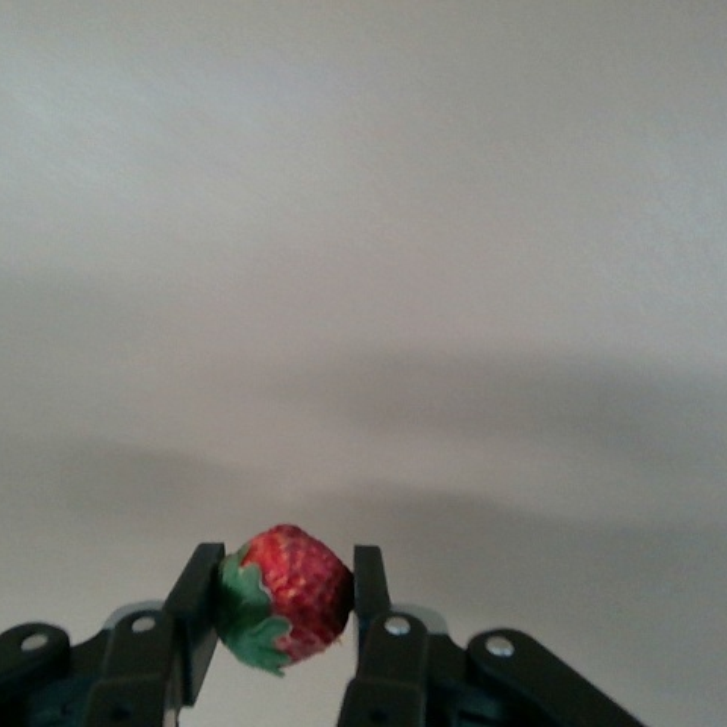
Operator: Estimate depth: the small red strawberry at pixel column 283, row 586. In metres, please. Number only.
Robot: 0.133
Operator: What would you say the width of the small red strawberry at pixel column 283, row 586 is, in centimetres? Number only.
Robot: 3.3
